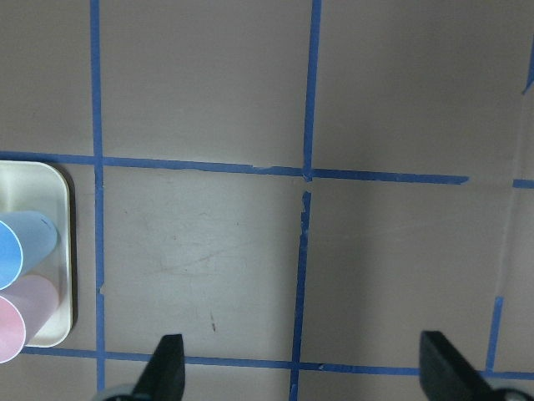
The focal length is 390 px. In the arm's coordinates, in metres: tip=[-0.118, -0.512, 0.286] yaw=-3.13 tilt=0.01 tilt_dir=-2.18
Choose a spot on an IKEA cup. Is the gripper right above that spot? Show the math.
IKEA cup: at (28, 234)
Spot straight below the gripper: (280, 224)
Gap right in the image ≈ -0.260 m
Gap up in the image ≈ 0.004 m
Image right, in the arm's axes = (cos(yaw), sin(yaw)) = (cos(-3.13), sin(-3.13)) = (-1.000, -0.012)
Image up, in the arm's axes = (-sin(yaw), cos(yaw)) = (0.012, -1.000)
Move = gap right × image right + gap up × image up = -0.260 × (-1.000, -0.012) + 0.004 × (0.012, -1.000) = (0.260, -0.001) m
Goal = tip + move = (-0.118, -0.512) + (0.260, -0.001) = (0.142, -0.513) m
Length of the move = √(0.260² + (-0.001)²) = 0.260 m
Lined up (within 0.02 m)? 0.260 ≥ 0.02, so no
